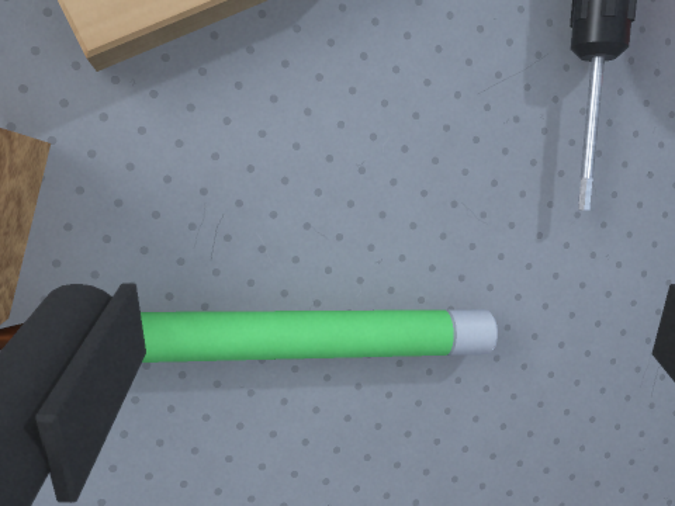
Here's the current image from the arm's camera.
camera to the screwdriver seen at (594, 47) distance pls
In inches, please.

7.3 in

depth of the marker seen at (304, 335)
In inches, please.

6.8 in

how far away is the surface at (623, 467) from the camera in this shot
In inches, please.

8.6 in

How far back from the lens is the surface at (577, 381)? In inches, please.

8.3 in

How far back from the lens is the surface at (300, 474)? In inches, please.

7.5 in

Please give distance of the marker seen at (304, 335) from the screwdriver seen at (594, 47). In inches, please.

4.7 in

